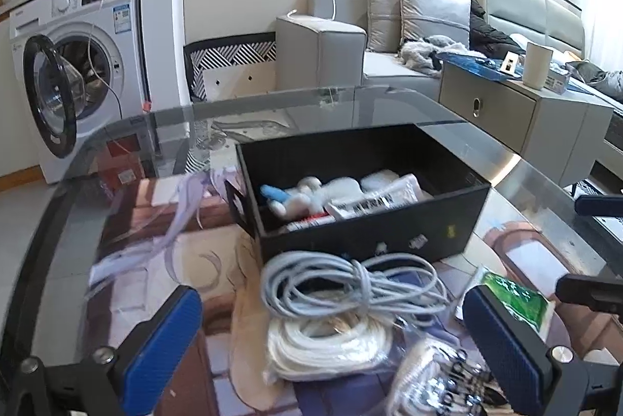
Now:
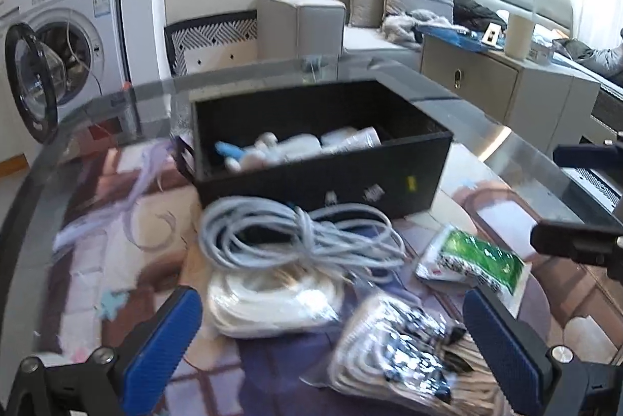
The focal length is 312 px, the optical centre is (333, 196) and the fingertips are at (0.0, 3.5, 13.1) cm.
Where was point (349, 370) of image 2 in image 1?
[405, 408]
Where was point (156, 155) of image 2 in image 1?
[191, 188]
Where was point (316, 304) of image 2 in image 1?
[370, 349]
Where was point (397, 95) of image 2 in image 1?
[437, 142]
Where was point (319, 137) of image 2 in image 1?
[359, 180]
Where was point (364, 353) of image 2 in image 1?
[418, 393]
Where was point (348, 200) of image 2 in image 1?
[396, 250]
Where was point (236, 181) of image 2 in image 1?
[296, 235]
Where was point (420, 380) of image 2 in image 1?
[464, 413]
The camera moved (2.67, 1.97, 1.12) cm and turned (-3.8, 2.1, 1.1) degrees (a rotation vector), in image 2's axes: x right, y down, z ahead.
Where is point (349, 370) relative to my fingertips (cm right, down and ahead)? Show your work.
Match in image 1: (405, 408)
Lens distortion: too large to triangulate
Depth by eye ~ 12.3 cm
Right of the camera ~ 0.7 cm
Down from the camera ~ 7.7 cm
From the fingertips = (right, down, depth) - fingertips = (0.7, 7.7, 12.3) - (0.0, 3.5, 13.1) = (0.7, 4.2, -0.8) cm
Between the fingers? no
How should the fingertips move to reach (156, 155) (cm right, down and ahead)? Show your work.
Match in image 1: (191, 188)
Lens distortion: too large to triangulate
Depth by eye ~ 30.0 cm
Right of the camera ~ -19.4 cm
Down from the camera ~ -4.6 cm
From the fingertips = (right, down, depth) - fingertips = (-19.4, -4.6, 30.0) - (0.0, 3.5, 13.1) = (-19.4, -8.1, 16.9) cm
Between the fingers? no
